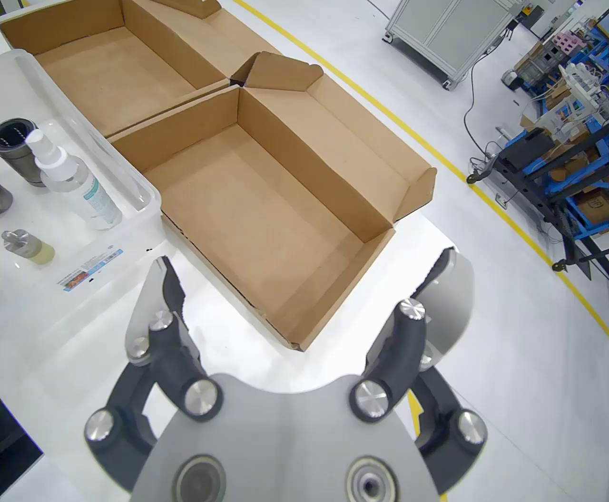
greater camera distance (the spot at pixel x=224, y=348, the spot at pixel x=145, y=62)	The spot at pixel x=145, y=62
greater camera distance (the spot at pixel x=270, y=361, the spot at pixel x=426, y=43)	The spot at pixel x=426, y=43
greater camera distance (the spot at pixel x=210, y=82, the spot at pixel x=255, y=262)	The spot at pixel x=210, y=82
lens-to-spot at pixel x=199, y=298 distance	11.3 in
